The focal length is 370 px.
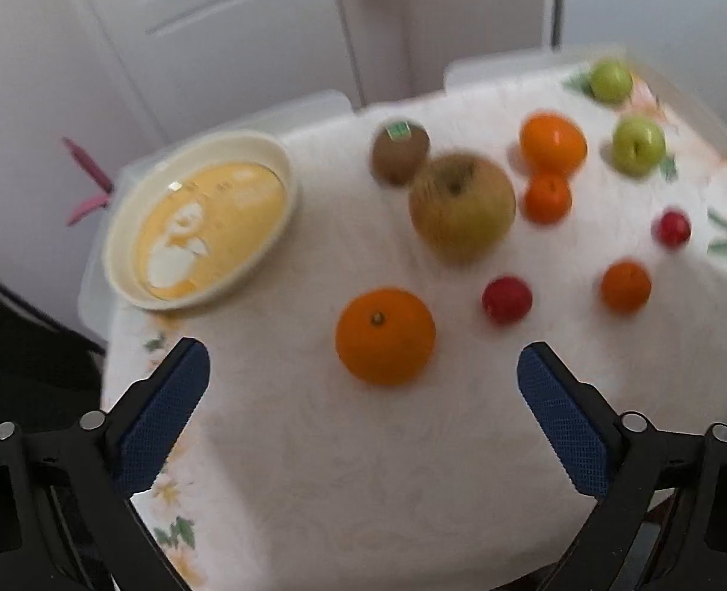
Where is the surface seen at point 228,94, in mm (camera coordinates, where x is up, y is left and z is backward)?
(669, 469, -1058)

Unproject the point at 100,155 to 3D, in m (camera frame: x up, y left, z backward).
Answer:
(0.373, 0.775, -0.819)

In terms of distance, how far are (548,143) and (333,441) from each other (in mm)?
256

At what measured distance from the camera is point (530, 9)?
13.41 inches

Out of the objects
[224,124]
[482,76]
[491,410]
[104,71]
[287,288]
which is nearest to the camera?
[491,410]

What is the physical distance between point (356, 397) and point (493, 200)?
144mm

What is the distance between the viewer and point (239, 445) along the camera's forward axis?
0.708ft

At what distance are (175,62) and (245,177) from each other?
0.977 m

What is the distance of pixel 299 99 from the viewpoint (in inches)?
45.01

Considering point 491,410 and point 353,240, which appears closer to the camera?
point 491,410

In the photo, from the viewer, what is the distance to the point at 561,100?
1.030 feet

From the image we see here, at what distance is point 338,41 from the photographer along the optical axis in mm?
977

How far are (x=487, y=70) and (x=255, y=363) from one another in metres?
0.356

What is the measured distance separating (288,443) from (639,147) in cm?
34.4

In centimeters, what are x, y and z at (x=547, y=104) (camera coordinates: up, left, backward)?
(19.4, -19.5, -31.4)

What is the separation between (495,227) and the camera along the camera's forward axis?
20.9cm

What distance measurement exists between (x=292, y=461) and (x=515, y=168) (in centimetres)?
28.0

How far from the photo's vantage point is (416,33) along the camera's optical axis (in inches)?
34.33

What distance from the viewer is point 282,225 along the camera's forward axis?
0.253 metres

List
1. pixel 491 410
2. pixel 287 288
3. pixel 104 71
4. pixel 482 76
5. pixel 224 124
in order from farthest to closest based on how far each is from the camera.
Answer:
pixel 224 124 > pixel 104 71 > pixel 482 76 > pixel 287 288 > pixel 491 410

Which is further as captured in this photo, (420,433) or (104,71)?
(104,71)

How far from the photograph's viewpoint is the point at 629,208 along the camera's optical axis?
0.239 meters

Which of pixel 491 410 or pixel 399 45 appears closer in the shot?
pixel 491 410
